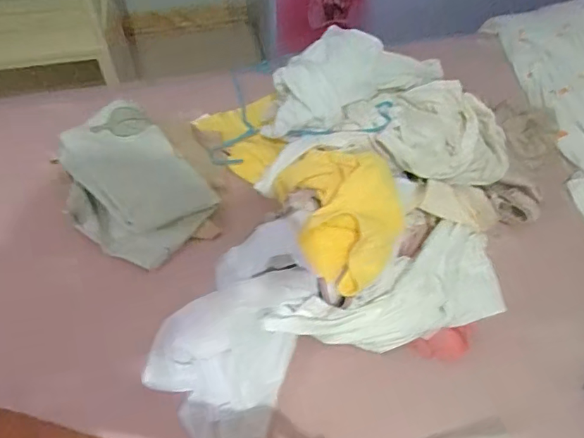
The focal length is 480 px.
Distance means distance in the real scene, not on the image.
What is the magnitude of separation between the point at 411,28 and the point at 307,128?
124.5cm

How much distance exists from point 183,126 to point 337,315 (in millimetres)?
458

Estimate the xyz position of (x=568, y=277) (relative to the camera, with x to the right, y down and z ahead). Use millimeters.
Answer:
(416, 88, 719)

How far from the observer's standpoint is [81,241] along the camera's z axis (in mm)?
749

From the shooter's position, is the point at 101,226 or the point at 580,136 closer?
the point at 101,226

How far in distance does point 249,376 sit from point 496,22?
3.012 feet

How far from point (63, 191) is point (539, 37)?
3.147 ft

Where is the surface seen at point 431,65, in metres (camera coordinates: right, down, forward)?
(0.255, -0.280, 0.872)

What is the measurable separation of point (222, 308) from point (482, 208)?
43.1 centimetres

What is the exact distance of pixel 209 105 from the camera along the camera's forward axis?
3.322 feet

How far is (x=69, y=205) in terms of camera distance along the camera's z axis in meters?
0.77

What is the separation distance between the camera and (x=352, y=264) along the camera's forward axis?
62.3 cm

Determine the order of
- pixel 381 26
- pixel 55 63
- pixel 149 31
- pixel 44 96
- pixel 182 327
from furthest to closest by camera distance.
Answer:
pixel 149 31, pixel 381 26, pixel 55 63, pixel 44 96, pixel 182 327

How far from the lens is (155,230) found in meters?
0.72

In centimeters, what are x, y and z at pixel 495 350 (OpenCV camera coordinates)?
(28.7, 18.5, 67.4)

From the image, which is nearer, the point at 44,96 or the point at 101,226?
the point at 101,226

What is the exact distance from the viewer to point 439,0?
5.609 feet

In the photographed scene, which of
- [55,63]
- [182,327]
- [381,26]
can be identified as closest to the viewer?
[182,327]

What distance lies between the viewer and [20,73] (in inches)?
53.36

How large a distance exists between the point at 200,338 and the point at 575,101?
78.2cm

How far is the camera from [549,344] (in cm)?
67.8

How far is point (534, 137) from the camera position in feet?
2.78

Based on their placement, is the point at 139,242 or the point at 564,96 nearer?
the point at 139,242
